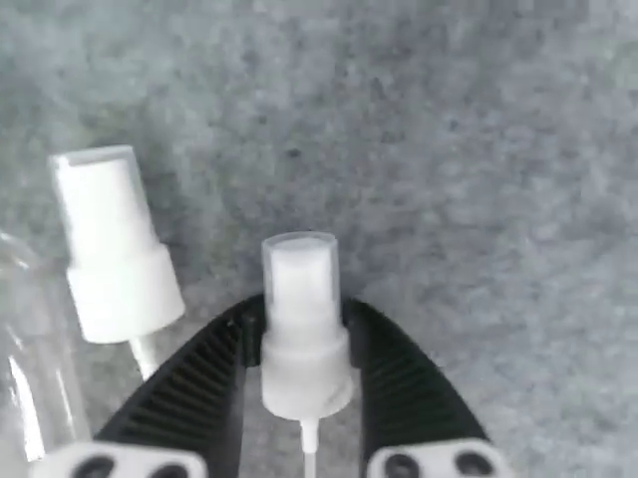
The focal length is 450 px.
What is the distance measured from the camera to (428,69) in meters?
0.10

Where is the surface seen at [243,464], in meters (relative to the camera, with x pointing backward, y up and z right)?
(-0.137, -0.068, -0.025)

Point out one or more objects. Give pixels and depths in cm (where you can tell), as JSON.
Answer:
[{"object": "clear bottle", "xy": [20, 368]}, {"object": "grey carpet", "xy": [448, 129], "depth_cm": 10.9}]

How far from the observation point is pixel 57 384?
12.8cm

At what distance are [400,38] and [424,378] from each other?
76 mm

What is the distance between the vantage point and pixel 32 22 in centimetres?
10.2

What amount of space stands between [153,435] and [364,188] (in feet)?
0.23

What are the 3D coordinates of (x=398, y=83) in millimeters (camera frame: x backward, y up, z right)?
(-106, 37, 17)

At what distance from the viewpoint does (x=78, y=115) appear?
107 millimetres

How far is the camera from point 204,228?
4.55 inches

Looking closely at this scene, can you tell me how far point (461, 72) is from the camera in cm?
10.5

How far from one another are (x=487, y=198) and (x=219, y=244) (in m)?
0.07

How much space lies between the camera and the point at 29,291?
0.12 meters

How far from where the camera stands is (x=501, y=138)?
4.32 inches

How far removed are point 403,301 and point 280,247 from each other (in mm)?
38
